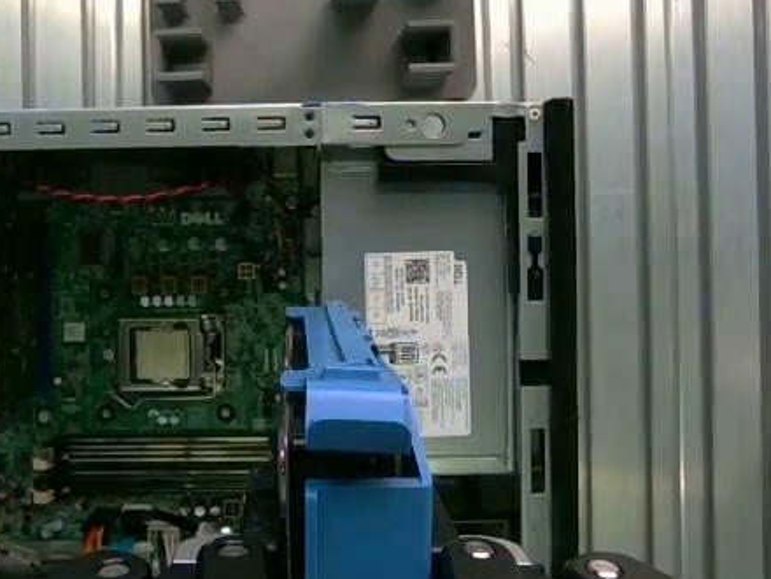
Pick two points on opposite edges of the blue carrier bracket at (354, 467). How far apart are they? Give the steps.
Actual span ≈ 1.9 cm
Endpoints: (309, 472), (426, 461)
Span in pixels = √((426 − 309)² + (472 − 461)²) = 118 px
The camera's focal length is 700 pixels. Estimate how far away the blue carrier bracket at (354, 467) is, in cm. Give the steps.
Depth = focal length × actual span ÷ span in pixels = 700 × 1.9 ÷ 118 = 11.3 cm
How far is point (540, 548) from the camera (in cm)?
27.7
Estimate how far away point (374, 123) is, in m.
0.28
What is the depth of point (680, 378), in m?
0.45
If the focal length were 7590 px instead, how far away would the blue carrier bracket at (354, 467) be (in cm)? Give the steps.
Depth = focal length × actual span ÷ span in pixels = 7590 × 1.9 ÷ 118 = 122.2 cm
